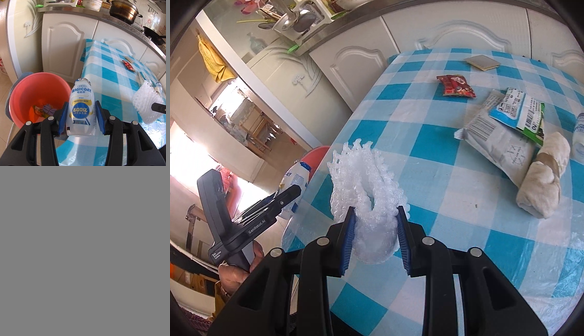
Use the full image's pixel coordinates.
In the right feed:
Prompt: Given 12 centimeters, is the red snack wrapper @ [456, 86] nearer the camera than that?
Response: nope

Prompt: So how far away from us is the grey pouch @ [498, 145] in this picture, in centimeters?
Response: about 12.4 centimeters

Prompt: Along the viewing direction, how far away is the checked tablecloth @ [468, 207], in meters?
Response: about 0.134 meters

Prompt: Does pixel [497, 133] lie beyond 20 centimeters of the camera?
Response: nope

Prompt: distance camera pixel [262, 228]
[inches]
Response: about 5.5 inches

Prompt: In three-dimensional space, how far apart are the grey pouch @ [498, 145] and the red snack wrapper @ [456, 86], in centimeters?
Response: about 12.6 centimeters

